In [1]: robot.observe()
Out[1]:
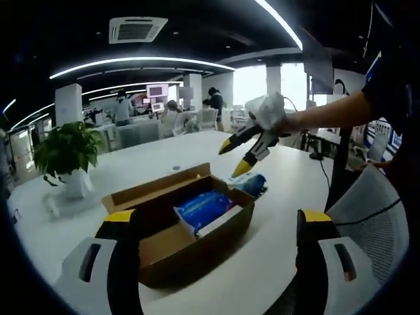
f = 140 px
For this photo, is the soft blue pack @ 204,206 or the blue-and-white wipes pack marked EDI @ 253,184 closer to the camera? the soft blue pack
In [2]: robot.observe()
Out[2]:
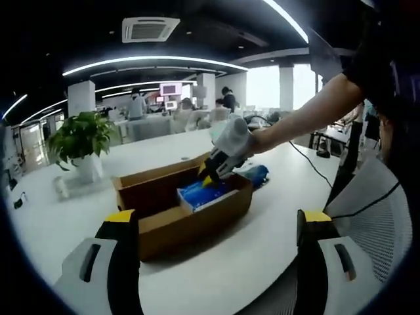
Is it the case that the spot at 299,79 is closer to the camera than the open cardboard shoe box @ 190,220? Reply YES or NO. NO
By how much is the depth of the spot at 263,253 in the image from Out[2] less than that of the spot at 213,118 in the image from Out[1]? 122.8 inches
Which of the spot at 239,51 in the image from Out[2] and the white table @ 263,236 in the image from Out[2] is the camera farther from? the spot at 239,51 in the image from Out[2]
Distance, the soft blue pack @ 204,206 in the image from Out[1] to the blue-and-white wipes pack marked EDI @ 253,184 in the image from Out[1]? approx. 7.2 inches
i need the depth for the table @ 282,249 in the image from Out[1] approx. 9.1 inches
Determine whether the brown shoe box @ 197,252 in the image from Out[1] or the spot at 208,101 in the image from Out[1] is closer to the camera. the brown shoe box @ 197,252 in the image from Out[1]
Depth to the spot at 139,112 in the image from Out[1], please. approx. 201.6 inches
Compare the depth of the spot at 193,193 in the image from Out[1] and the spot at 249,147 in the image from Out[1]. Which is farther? the spot at 249,147 in the image from Out[1]
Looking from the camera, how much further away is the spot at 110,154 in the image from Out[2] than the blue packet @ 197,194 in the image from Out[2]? approx. 16.5 inches
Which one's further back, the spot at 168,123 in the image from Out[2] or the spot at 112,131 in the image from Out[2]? the spot at 168,123 in the image from Out[2]
